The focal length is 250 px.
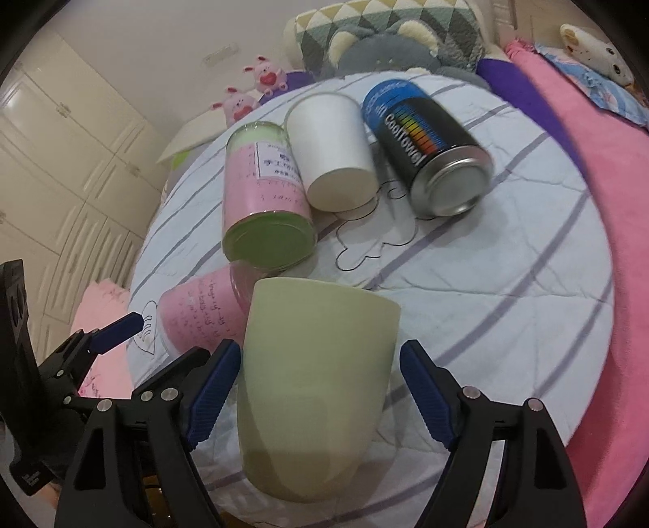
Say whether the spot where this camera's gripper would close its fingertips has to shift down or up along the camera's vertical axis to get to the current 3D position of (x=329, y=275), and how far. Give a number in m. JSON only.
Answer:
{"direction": "up", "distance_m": 0.038}

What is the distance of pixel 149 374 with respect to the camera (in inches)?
8.35

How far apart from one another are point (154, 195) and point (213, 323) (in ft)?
6.407

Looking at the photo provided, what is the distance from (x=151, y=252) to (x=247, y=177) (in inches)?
9.14

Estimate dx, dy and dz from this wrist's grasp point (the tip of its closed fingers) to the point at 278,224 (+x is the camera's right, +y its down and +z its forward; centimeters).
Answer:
(-2.7, -7.0, 2.3)

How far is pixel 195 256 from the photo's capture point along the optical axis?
0.809 feet

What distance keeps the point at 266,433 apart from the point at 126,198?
193.6 centimetres

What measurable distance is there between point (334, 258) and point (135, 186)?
1915 millimetres

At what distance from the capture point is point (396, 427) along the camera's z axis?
0.398 feet

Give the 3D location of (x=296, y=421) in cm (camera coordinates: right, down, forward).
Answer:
(-0.9, 5.8, 8.9)

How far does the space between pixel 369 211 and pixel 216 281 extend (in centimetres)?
12.1

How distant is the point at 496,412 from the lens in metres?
0.061

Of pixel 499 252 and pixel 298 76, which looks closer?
pixel 499 252

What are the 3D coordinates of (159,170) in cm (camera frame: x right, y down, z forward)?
(-124.3, -83.5, 151.1)

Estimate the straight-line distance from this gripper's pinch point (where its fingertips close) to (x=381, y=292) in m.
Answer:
0.056

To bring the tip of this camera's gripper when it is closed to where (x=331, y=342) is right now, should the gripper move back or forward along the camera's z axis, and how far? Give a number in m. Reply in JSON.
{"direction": "back", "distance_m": 0.035}

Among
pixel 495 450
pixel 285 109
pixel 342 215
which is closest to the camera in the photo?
pixel 495 450

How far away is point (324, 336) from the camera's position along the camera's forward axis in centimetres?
9.5

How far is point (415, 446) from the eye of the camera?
4.41 inches

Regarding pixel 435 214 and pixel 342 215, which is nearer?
pixel 435 214

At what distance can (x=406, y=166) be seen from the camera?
5.30 inches

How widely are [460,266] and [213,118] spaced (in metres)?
1.450

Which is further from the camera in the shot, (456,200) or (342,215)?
(342,215)

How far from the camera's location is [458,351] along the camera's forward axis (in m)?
0.124

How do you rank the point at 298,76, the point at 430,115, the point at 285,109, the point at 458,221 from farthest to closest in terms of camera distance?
the point at 298,76, the point at 285,109, the point at 458,221, the point at 430,115

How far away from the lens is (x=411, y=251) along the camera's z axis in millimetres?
160

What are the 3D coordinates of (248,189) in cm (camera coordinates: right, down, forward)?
(-4.7, -5.9, 15.4)
